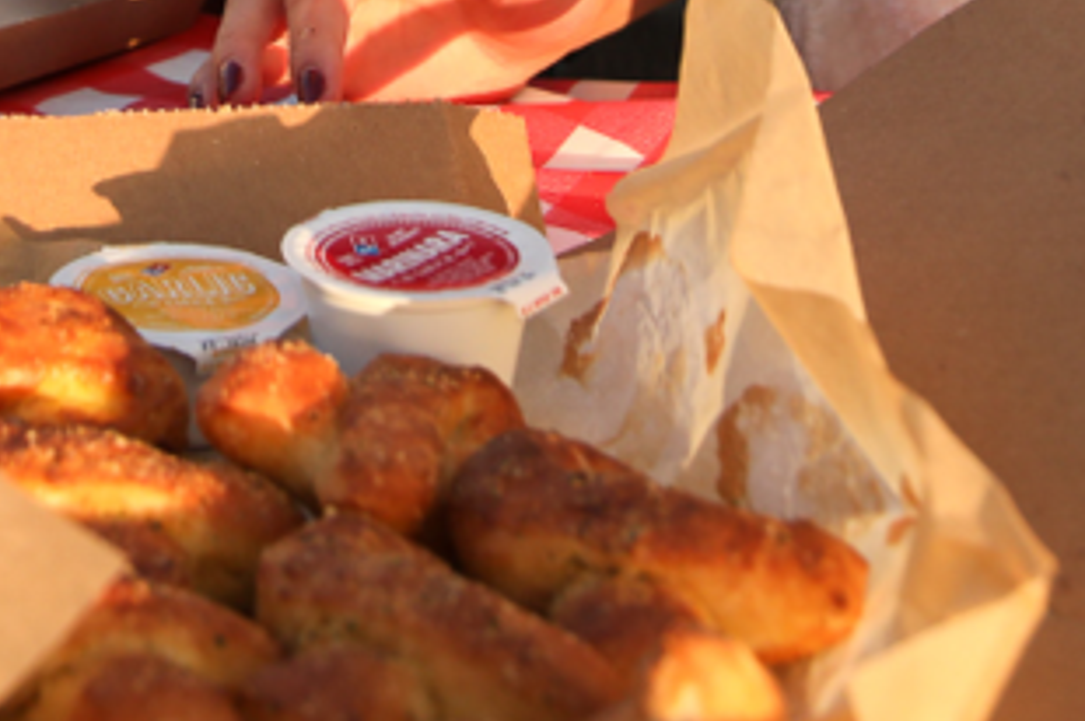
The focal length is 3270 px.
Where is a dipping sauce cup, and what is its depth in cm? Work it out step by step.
Location: (421, 281)
Opposite edges: (288, 264), (565, 292)
Apparent size = sqrt((565 - 288)**2 + (292 - 264)**2) = 278 px
Physical size ~ 6.4 cm
Depth = focal length * physical size / apparent size = 3270 * 6.4 / 278 = 75.3 cm
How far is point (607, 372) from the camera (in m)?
0.736
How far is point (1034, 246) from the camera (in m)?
0.711
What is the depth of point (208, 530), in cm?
67.2
